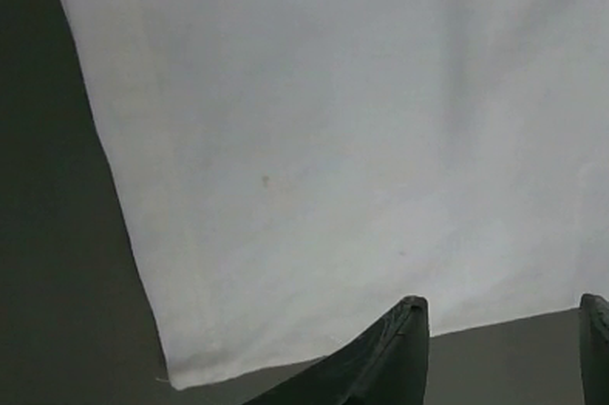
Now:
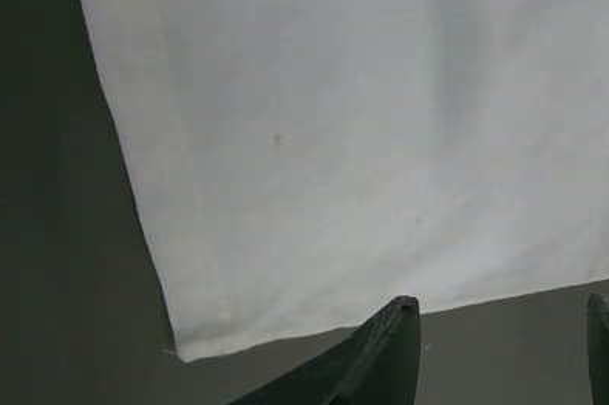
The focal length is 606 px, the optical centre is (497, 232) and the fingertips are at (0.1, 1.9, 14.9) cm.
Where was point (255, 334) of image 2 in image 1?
[244, 362]
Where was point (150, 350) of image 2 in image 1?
[144, 378]
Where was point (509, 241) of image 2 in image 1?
[491, 271]
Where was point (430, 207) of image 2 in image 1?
[417, 238]
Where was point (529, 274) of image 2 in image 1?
[509, 303]
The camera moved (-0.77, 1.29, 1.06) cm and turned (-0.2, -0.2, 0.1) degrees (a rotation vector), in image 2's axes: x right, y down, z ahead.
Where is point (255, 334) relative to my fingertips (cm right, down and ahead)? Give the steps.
Same point in image 1: (244, 362)
Lens distortion: small
Corrected for the turn = (244, 362) rotated by (0.2, 0.2, -0.1) degrees = (247, 360)
Parallax in y = 360 - 334 = 26 px
Pixels from centre = 360 - 232 = 128 px
Depth = (focal length * move down - pixels from centre * move ahead) / parallax = (606 * 1.29 - 128 * 1.06) / 26 = (781.74 - 135.68) / 26 = 646.06 / 26 = 24.8 cm
Right of the camera = (x - centre x) * depth / focal length = (255 - 497) * 24.8 / 606 = -9.9 cm
Down from the camera = (y - centre y) * depth / focal length = (334 - 232) * 24.8 / 606 = 4.2 cm
Offset = (right, down, depth) - fingertips = (-9.9, 4.2, 24.8) - (0.1, 1.9, 14.9) = (-10.0, 2.3, 9.9) cm
Between the fingers? no
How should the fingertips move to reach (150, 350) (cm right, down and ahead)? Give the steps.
Same point in image 1: (144, 378)
Lens distortion: small
Corrected for the turn = (144, 378) rotated by (0.2, 0.2, -0.1) degrees = (147, 376)
Parallax in y = 376 - 350 = 26 px
Pixels from centre = 376 - 232 = 144 px
Depth = (focal length * move down - pixels from centre * move ahead) / parallax = (606 * 1.29 - 144 * 1.06) / 26 = (781.74 - 152.64) / 26 = 629.1 / 26 = 24.2 cm
Right of the camera = (x - centre x) * depth / focal length = (150 - 497) * 24.2 / 606 = -13.9 cm
Down from the camera = (y - centre y) * depth / focal length = (350 - 232) * 24.2 / 606 = 4.7 cm
Offset = (right, down, depth) - fingertips = (-13.9, 4.7, 24.2) - (0.1, 1.9, 14.9) = (-14.0, 2.8, 9.3) cm
Between the fingers? no
